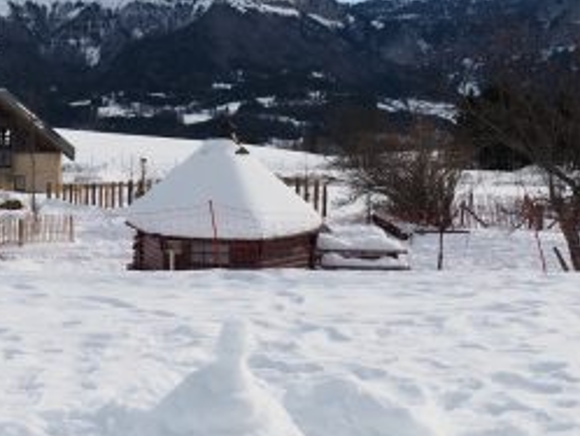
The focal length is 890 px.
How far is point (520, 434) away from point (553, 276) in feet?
24.1

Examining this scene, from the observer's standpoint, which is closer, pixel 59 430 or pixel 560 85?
pixel 59 430

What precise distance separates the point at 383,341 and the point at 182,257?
11.3 metres

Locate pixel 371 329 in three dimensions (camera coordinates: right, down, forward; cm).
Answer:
(82, 114, 964)

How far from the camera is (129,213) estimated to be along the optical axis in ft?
66.3

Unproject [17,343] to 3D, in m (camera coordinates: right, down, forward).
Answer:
(-2.59, 1.20, 8.42)

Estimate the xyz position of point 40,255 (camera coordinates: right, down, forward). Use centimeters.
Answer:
(-680, 104, 2398)

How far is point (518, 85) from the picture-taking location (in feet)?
75.2

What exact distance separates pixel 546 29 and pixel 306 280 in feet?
53.2

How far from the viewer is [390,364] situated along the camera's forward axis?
8.25 meters

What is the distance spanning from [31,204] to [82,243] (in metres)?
9.55

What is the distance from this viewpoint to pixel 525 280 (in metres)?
13.1

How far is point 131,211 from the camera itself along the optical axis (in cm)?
2025

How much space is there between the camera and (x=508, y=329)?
989 centimetres

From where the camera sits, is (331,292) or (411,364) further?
(331,292)

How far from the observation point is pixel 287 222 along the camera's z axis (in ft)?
65.2

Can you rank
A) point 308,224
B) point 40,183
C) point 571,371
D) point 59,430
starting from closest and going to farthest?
1. point 59,430
2. point 571,371
3. point 308,224
4. point 40,183

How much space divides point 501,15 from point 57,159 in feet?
84.1

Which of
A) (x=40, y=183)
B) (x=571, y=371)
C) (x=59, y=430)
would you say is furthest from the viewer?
(x=40, y=183)

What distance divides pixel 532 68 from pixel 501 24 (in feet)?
6.40

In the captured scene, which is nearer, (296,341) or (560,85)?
(296,341)

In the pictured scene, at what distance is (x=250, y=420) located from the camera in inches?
206

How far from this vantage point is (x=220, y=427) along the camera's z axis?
5218mm
